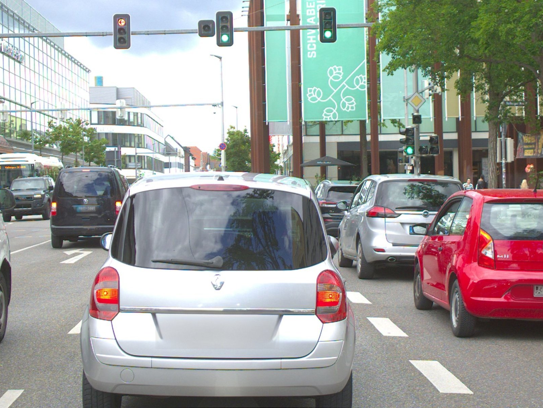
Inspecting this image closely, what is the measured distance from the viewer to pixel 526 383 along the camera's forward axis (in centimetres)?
921

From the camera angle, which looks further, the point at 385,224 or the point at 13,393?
the point at 385,224

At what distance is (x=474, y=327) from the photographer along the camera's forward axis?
11.2m

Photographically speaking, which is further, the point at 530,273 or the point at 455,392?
the point at 530,273

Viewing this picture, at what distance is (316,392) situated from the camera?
6633 millimetres

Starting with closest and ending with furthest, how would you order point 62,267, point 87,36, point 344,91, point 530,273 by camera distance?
point 530,273
point 62,267
point 87,36
point 344,91

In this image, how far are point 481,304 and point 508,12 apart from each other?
40.6 feet

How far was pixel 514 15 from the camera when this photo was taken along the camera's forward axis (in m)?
21.8

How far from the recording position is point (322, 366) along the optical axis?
262 inches

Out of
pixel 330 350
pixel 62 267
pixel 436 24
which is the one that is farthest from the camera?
pixel 436 24

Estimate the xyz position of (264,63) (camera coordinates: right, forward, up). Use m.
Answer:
(-0.40, 70.60, 8.47)

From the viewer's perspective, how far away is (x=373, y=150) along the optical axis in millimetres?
70919

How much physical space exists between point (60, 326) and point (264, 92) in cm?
5907

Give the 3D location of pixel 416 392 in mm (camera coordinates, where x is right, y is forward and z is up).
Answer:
(1056, 8519, -1362)

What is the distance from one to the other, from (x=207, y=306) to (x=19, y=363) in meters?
3.48

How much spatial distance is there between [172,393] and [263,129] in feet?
211

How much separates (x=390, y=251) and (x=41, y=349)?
26.5 ft

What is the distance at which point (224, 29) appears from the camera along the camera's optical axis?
113 feet

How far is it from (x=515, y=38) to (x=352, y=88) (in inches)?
1714

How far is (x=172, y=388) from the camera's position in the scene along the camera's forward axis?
6598 mm

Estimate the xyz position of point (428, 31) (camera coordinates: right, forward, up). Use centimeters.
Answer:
(352, 2613, 384)

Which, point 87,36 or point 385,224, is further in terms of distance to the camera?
point 87,36

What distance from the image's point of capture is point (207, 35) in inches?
1354
